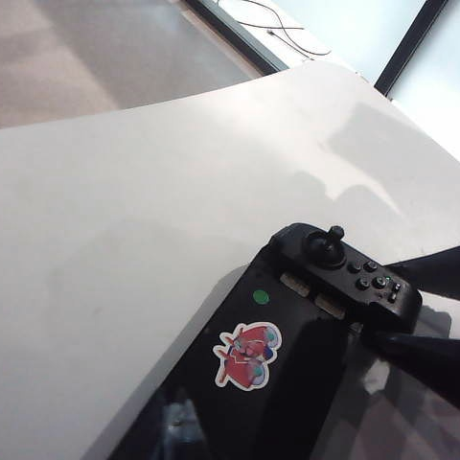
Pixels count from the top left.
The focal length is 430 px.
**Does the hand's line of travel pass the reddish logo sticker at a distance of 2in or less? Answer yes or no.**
No

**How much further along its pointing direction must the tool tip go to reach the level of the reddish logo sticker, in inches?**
4.9in

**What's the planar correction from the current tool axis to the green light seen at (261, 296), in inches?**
Right: 1.6in / down: 3.6in

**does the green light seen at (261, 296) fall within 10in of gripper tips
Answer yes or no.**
Yes

